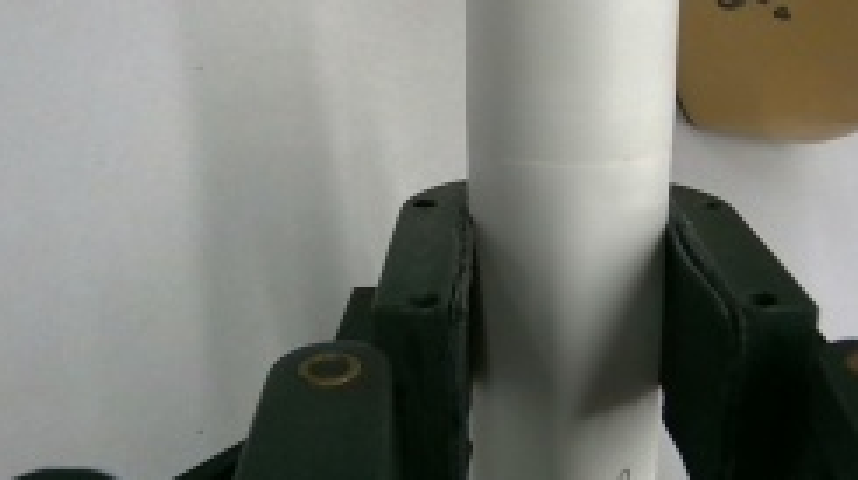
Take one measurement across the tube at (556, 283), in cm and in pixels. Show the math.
Actual size ≈ 2.0 cm
Edge pixels: (485, 283), (660, 283)
Apparent size = 660 - 485 = 175 px
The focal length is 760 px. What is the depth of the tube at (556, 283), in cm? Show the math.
Depth = focal length * actual size / apparent size = 760 * 2.0 / 175 = 8.7 cm
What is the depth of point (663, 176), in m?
0.09
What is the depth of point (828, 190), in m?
0.23
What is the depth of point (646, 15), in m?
0.08
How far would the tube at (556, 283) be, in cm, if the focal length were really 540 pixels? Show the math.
Depth = focal length * actual size / apparent size = 540 * 2.0 / 175 = 6.2 cm
